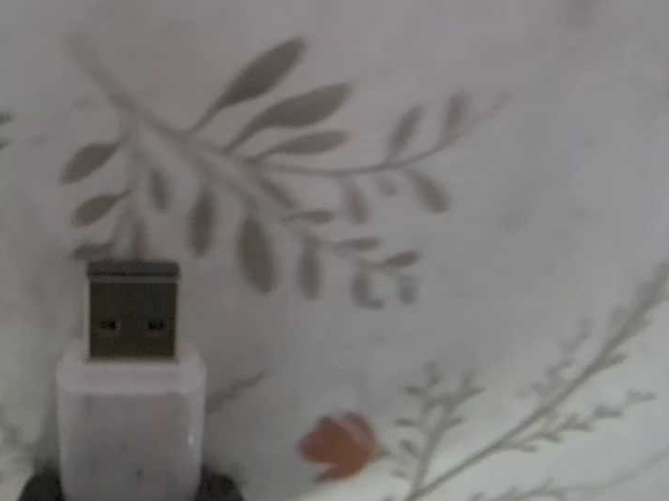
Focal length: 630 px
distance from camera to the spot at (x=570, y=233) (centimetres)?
9.8 cm
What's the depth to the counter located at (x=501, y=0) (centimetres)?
7.9 cm
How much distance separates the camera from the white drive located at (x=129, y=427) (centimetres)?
8.3 cm
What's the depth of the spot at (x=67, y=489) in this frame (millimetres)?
86 mm
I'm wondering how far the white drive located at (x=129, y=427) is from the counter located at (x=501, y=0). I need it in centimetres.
6.7 cm
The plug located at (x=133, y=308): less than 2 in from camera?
no
